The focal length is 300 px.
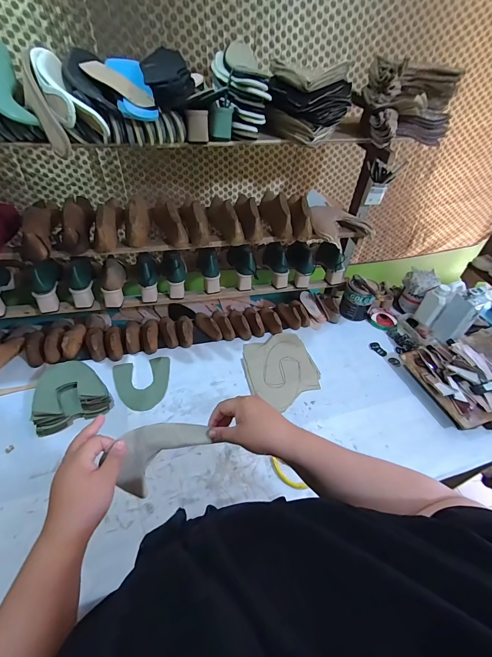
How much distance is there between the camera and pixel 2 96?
55.8 centimetres

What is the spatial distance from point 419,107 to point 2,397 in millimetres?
1271

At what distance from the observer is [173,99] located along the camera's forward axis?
1.829ft

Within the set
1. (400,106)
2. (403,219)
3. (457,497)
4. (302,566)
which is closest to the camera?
(302,566)

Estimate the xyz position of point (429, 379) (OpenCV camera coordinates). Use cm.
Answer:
(53.3, 14.9, 87.6)

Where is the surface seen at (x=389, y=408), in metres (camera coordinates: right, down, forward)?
(0.412, 0.230, 0.866)

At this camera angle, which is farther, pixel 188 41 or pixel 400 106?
pixel 188 41

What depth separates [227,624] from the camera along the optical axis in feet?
0.652

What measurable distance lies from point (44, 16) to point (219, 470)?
45.80 inches

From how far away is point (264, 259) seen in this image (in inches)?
42.28

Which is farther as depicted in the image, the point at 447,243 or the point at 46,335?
the point at 447,243

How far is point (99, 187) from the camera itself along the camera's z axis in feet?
3.296

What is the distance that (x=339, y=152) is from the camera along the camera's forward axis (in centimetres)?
112.0

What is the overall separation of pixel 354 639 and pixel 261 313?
0.920 metres

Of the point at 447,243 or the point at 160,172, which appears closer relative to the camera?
the point at 160,172

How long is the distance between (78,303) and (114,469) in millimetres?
634

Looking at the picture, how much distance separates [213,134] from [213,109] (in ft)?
0.149

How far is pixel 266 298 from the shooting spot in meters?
1.411

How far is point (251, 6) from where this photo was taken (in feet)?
2.615

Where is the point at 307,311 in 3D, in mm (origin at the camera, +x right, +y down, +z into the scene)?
(225, -63, 1101)

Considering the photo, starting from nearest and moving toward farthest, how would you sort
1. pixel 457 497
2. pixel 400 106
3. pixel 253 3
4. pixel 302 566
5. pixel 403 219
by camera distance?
pixel 302 566 → pixel 457 497 → pixel 400 106 → pixel 253 3 → pixel 403 219

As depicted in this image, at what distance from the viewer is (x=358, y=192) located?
38.15 inches

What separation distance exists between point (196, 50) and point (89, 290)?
734mm
